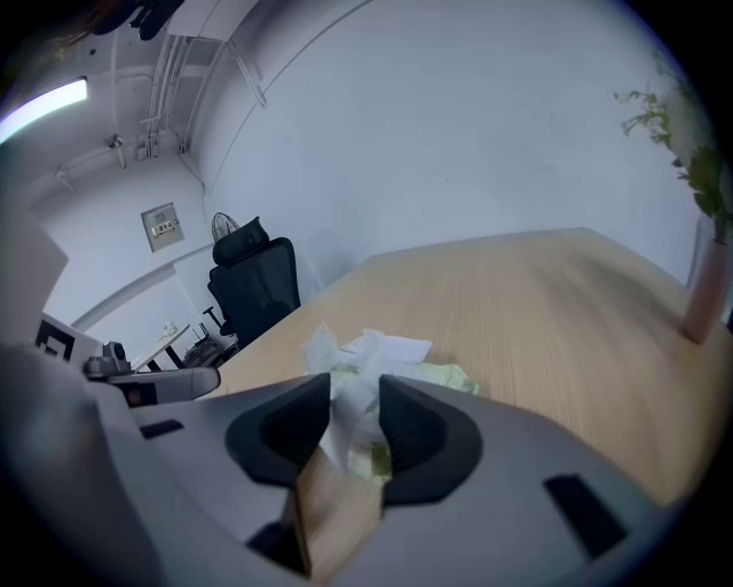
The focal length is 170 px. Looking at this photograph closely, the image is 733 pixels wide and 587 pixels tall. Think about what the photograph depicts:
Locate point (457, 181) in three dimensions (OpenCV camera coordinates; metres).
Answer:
(0.390, -0.449, 0.569)

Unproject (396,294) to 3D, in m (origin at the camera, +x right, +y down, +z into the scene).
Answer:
(0.088, 0.001, 0.409)

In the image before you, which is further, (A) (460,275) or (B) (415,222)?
(B) (415,222)

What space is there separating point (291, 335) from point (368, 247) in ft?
2.253

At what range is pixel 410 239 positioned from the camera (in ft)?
2.608

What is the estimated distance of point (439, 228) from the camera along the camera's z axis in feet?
2.304

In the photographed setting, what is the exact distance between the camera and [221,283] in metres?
0.793

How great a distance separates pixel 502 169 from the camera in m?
0.455

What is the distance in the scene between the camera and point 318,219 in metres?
1.017

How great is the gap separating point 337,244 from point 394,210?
420 mm

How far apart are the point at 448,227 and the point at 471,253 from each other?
0.255 meters

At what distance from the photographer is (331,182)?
2.792 ft

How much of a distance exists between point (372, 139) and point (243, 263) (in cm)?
86.7

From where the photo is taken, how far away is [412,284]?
1.396 ft

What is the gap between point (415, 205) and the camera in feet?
2.323

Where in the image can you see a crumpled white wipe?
(367, 350)

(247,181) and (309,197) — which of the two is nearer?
(309,197)

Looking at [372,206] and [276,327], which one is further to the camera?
[372,206]
